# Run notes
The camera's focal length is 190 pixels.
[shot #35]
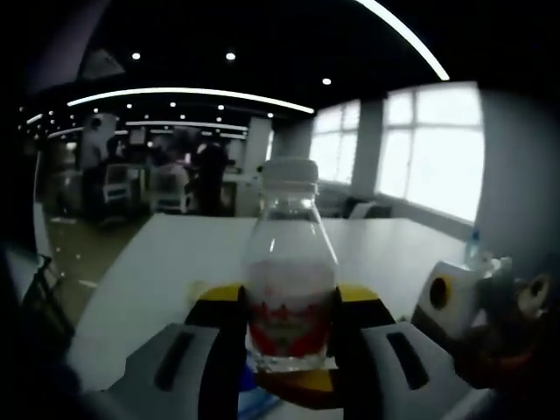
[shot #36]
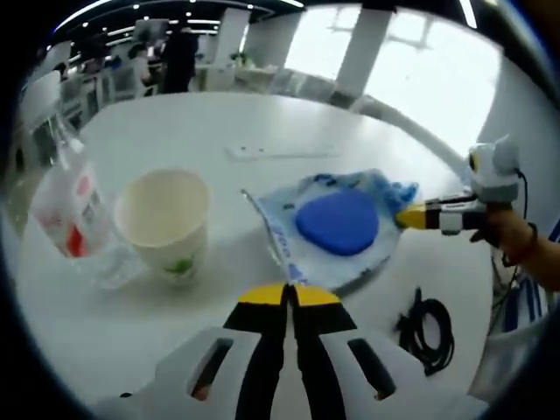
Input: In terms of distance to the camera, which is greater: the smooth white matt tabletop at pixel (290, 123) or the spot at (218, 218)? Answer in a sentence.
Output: Comparing how far the smooth white matt tabletop at pixel (290, 123) and the spot at (218, 218) are from the camera, the farther is the smooth white matt tabletop at pixel (290, 123).
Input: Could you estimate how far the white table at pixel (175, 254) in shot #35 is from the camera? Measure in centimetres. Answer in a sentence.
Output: The distance from the camera to the white table at pixel (175, 254) in shot #35 comes out to 59 cm.
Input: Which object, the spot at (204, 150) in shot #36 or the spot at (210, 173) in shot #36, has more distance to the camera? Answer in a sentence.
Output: Of the spot at (204, 150) in shot #36 and the spot at (210, 173) in shot #36, the one with the larger depth is the spot at (204, 150) in shot #36.
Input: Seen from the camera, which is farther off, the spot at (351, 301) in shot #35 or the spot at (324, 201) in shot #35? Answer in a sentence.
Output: Of the spot at (351, 301) in shot #35 and the spot at (324, 201) in shot #35, the camera is farther from the spot at (324, 201) in shot #35.
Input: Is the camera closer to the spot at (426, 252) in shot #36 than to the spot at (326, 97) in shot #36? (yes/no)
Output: Yes.
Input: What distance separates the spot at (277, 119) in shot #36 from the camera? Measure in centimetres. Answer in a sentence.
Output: In camera coordinates, the spot at (277, 119) in shot #36 has a depth of 51 cm.
